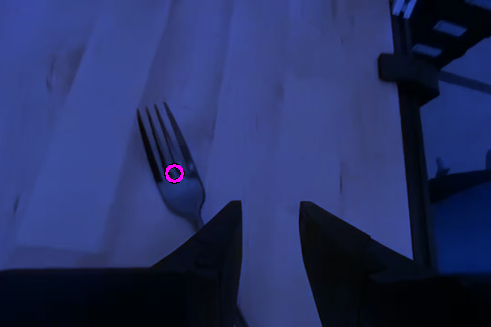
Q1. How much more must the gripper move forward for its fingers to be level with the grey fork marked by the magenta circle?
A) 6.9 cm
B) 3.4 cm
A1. A

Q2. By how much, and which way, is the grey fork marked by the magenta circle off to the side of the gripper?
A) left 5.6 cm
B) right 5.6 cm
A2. A

